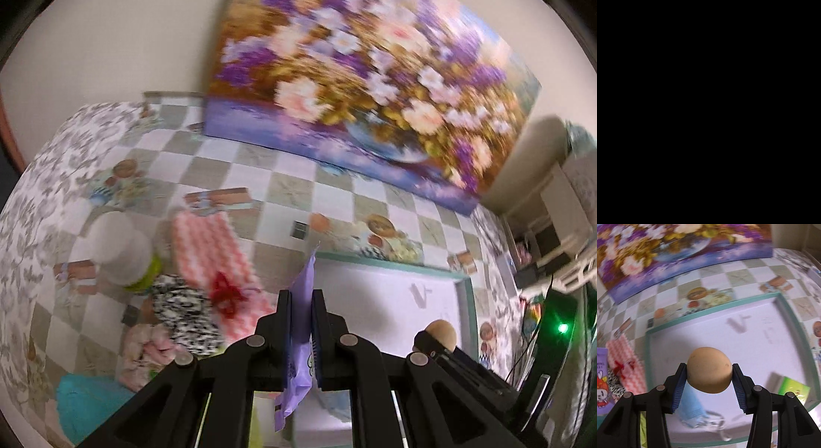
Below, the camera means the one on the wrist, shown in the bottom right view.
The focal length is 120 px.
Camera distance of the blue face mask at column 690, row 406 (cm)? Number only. 15.3
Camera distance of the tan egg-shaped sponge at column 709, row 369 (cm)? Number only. 10.0
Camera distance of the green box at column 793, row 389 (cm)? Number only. 13.0
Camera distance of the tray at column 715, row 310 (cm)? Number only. 21.4
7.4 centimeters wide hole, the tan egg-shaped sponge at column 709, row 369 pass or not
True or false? True.
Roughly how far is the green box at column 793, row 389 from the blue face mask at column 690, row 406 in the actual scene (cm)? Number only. 16.4
